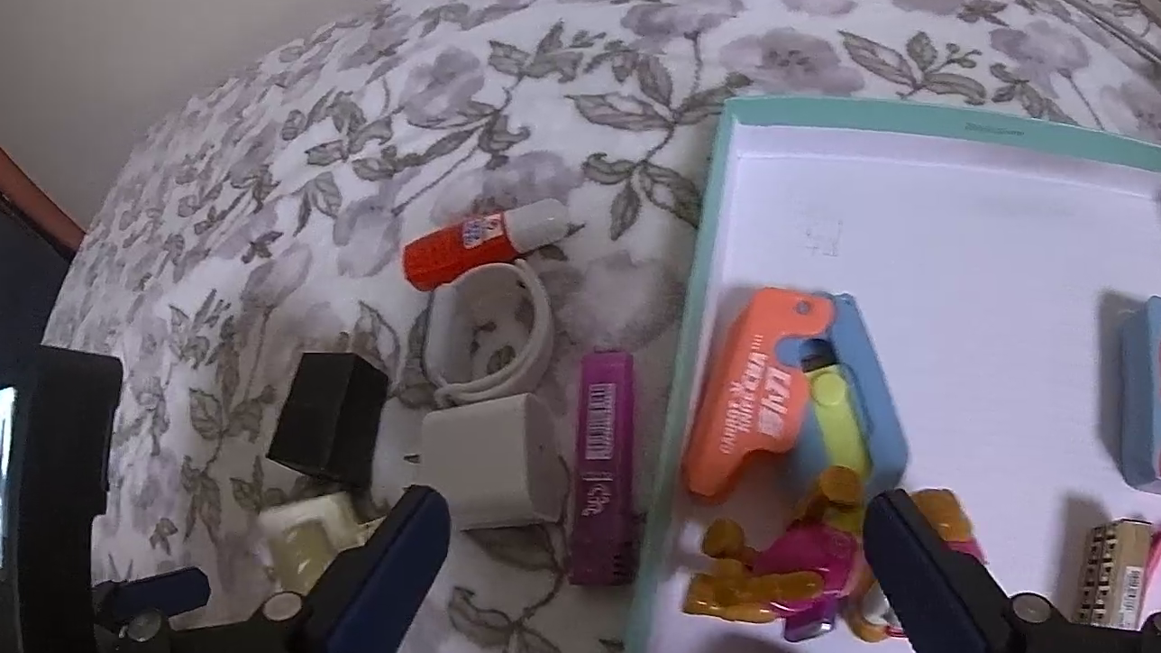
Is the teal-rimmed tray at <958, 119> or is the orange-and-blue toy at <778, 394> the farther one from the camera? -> The teal-rimmed tray
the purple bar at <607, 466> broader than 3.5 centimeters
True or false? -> False
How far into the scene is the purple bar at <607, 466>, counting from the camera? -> About 17.6 centimeters
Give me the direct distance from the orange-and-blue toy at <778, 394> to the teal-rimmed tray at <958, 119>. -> About 13.7 centimeters
